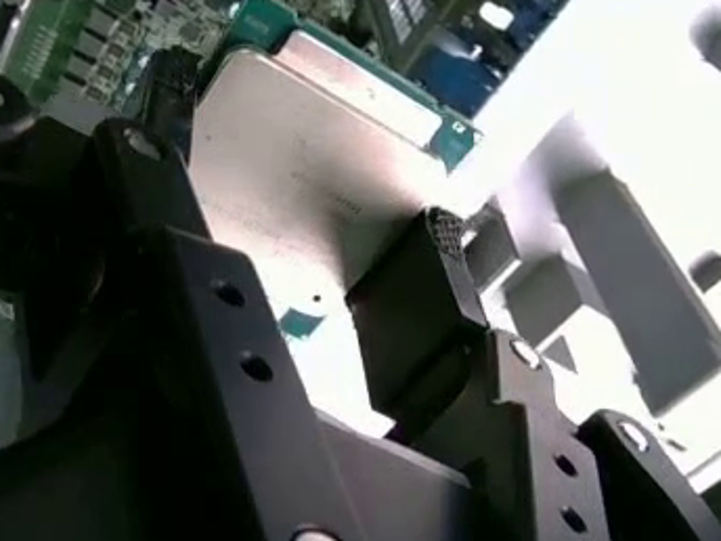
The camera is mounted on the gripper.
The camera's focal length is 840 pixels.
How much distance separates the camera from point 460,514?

9.6 centimeters

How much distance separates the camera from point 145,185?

10.3 centimeters

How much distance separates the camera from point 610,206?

38.9 centimeters

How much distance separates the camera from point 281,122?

14.8 centimeters

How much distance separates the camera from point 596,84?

36.8 centimeters

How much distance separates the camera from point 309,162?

15.2 centimeters

